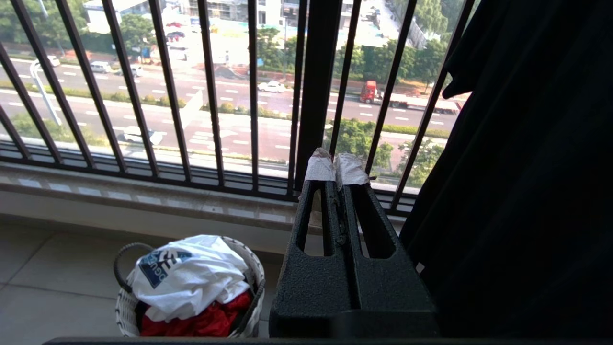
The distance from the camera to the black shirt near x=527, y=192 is 0.40 meters.
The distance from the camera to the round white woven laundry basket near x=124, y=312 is 0.81 meters.
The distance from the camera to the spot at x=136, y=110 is 1.00 meters.
